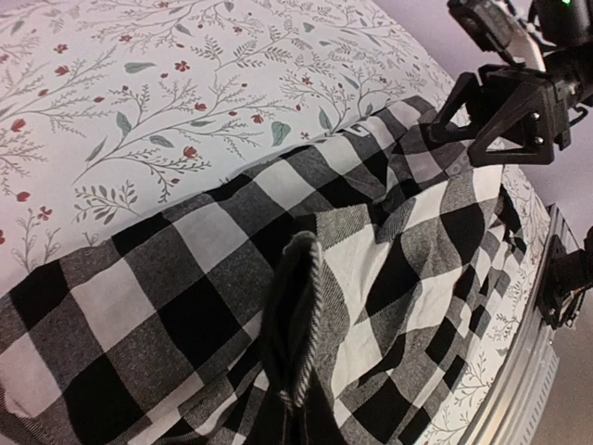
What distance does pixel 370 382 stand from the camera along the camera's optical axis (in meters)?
0.203

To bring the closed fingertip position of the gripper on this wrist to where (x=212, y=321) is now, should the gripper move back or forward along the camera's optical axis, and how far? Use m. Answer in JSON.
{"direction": "forward", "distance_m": 0.080}

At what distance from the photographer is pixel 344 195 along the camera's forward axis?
254 mm

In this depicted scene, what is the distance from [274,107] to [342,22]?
27.3 cm

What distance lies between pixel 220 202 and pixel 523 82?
24.7cm

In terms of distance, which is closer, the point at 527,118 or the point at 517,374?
the point at 527,118

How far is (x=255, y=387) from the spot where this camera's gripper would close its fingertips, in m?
0.115

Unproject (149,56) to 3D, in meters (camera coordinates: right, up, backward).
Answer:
(-0.150, 0.168, -0.275)

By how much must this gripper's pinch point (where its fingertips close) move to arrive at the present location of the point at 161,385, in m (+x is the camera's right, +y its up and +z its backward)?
(-0.071, -0.037, -0.049)

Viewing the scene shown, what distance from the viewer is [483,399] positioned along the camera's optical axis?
0.850 ft

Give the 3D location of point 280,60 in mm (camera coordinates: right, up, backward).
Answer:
(-16, 187, -343)

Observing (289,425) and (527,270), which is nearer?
(289,425)

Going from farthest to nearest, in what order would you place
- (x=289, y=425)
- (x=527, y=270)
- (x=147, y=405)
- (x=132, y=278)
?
(x=527, y=270) → (x=132, y=278) → (x=147, y=405) → (x=289, y=425)

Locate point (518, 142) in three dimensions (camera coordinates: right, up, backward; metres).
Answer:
(0.197, 0.067, -0.224)

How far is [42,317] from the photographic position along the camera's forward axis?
13.0 cm

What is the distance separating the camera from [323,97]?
342mm

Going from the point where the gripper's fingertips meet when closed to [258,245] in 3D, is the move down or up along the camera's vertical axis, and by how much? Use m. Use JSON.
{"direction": "up", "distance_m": 0.034}

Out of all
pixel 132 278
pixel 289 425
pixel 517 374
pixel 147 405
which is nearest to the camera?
pixel 289 425

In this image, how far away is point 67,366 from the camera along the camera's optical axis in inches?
4.93

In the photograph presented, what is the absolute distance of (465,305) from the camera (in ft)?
0.863

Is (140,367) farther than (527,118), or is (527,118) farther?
(527,118)

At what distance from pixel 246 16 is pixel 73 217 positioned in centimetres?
33.4

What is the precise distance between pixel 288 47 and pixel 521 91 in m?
0.280

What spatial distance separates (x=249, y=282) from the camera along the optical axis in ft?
0.628

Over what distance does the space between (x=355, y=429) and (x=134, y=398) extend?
152 millimetres

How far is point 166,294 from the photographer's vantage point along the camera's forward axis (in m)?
0.167

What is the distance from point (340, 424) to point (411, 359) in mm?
77
